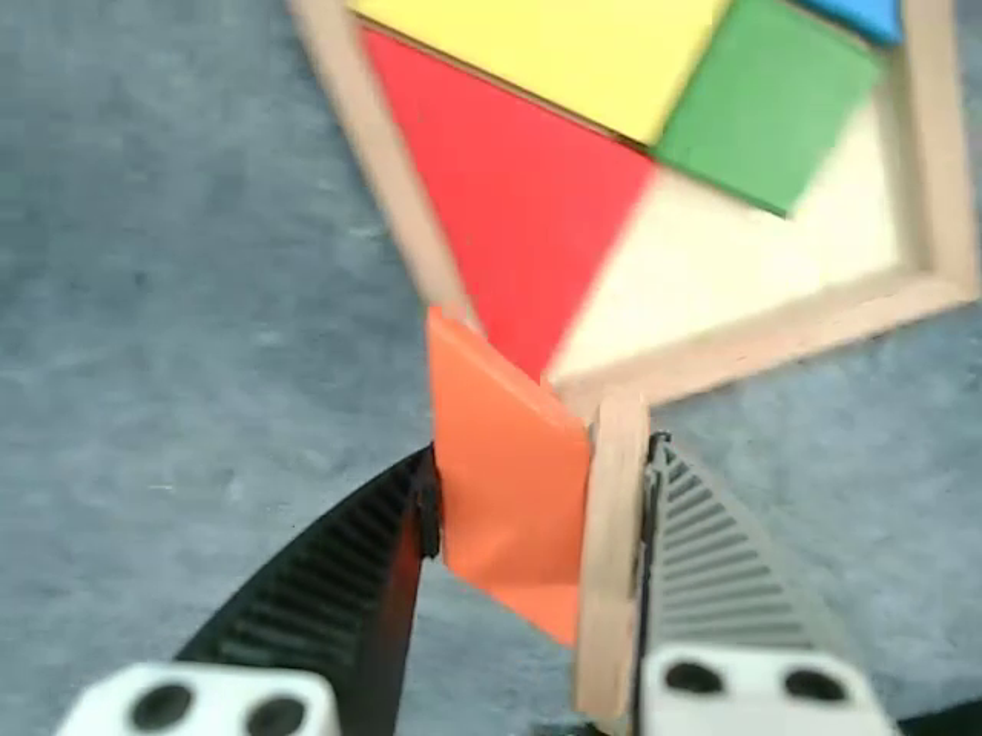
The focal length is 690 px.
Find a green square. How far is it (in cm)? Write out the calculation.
Location: (778, 83)
Edge pixels: (699, 67), (834, 143)
Size in the image = sqrt((834 - 699)^2 + (143 - 67)^2) = 155 px
Real size: about 3.3 cm
Depth = focal length * real size / size in the image = 690 * 3.3 / 155 = 14.7 cm
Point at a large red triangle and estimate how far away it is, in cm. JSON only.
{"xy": [533, 192], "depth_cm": 15.1}
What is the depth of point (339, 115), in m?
0.155
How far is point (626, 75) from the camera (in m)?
0.140
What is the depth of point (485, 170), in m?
0.149
